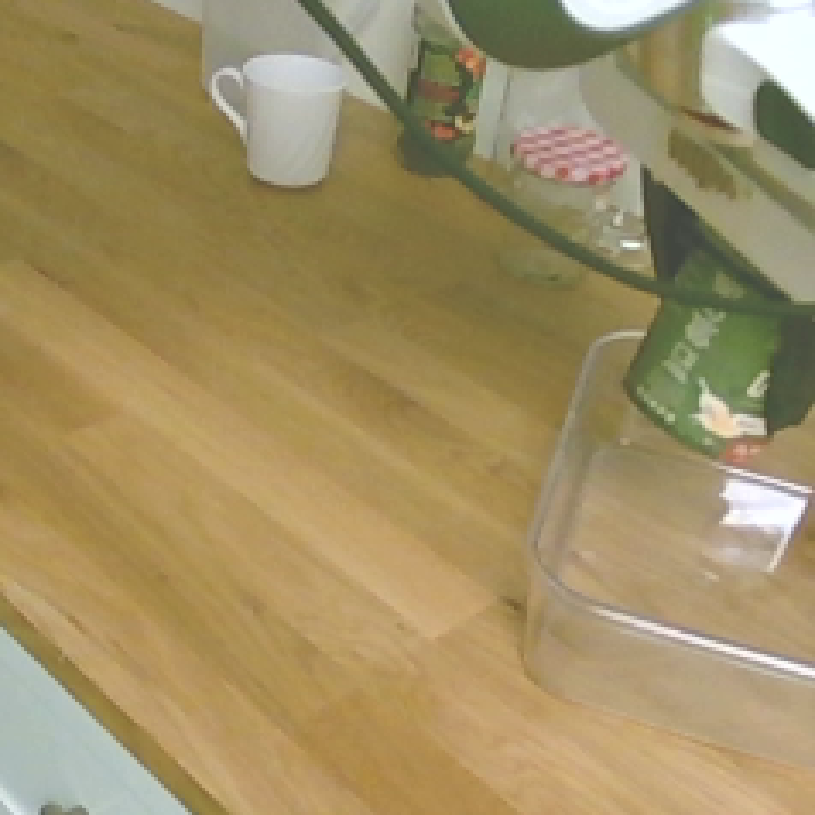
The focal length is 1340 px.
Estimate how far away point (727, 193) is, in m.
0.52
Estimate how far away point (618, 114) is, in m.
0.58
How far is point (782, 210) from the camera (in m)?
0.49
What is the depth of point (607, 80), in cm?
57.3
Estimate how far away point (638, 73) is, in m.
0.55
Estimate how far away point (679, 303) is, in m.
0.63
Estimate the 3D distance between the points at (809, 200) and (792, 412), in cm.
13.0
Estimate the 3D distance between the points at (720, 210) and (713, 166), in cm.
1.9
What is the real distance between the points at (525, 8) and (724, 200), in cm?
18.7
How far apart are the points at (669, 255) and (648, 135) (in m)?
0.07
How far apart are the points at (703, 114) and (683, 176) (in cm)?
6.2
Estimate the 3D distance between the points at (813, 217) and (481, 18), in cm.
16.7
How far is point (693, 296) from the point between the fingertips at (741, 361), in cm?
3.8
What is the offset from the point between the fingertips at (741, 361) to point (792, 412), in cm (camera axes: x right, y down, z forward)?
1.1, 2.6, -3.4
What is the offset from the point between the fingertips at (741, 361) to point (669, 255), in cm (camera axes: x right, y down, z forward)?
-3.5, -4.8, -0.7
